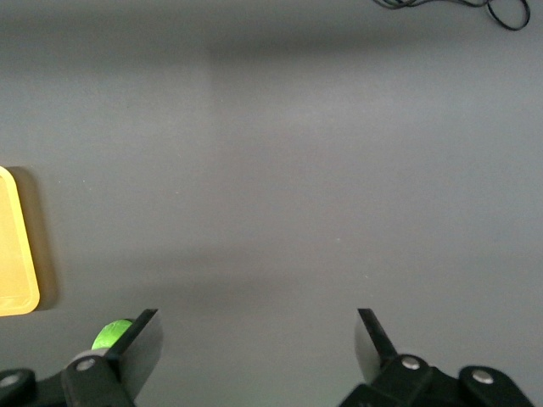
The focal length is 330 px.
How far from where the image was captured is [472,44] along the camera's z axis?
531 millimetres

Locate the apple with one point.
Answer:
(111,335)

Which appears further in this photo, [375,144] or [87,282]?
[87,282]

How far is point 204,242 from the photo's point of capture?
58.3cm

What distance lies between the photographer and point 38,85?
0.545m

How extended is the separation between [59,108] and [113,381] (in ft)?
1.937

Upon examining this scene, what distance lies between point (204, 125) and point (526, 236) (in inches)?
23.46

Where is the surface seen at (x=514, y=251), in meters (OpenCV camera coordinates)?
(0.431, 0.083, 0.581)

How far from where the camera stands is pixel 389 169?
0.561 m

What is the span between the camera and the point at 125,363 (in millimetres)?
116

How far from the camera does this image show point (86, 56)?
538 millimetres

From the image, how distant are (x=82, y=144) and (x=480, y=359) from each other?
822 mm

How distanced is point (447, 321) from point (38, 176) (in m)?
0.779

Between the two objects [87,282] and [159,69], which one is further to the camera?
[87,282]

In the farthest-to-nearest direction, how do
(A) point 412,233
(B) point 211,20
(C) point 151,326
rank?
(A) point 412,233 > (B) point 211,20 > (C) point 151,326

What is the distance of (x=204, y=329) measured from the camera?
608mm

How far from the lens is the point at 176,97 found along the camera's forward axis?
546 mm

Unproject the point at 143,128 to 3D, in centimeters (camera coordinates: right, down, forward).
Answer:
(-22.0, -13.0, 55.4)
